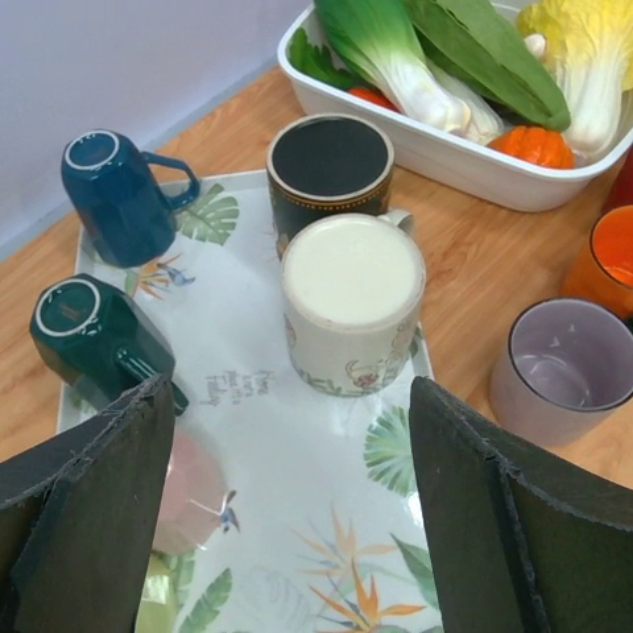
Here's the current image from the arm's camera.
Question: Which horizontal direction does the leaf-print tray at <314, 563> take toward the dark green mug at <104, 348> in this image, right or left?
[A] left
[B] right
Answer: [A] left

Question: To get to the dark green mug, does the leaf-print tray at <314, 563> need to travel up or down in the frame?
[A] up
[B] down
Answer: [A] up

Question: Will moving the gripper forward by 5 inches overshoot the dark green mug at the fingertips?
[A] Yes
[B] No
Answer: [B] No

